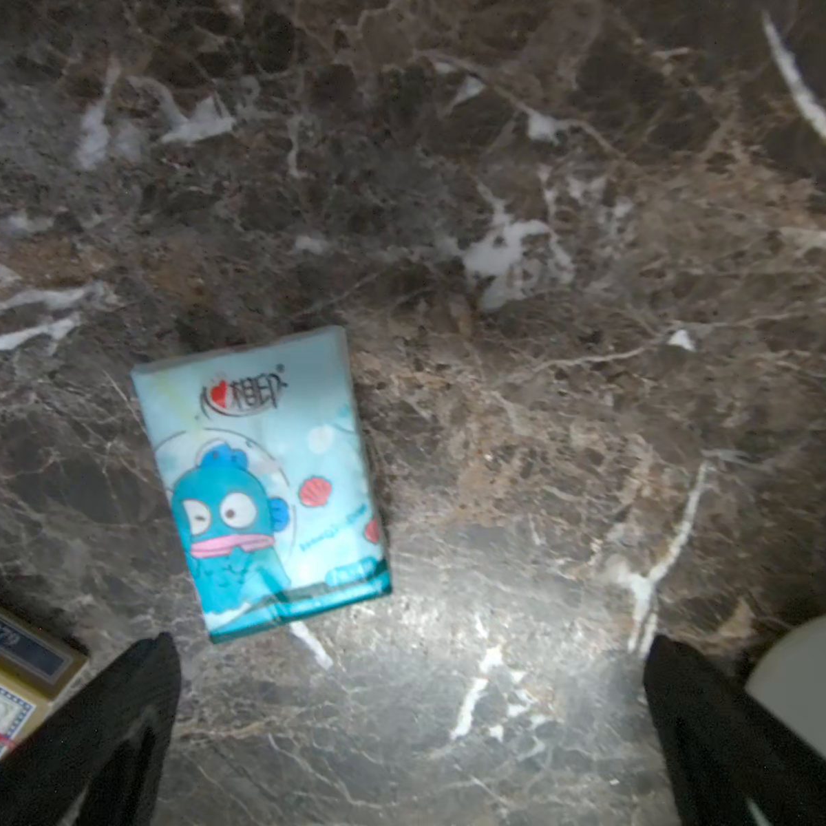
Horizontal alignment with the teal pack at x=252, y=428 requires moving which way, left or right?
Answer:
left
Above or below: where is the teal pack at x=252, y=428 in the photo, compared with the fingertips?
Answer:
above
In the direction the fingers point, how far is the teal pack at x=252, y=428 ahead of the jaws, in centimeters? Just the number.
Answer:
4.0
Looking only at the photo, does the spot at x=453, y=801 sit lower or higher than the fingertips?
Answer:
lower
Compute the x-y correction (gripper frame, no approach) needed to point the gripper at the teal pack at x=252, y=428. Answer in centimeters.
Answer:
left by 4.3; up by 2.9
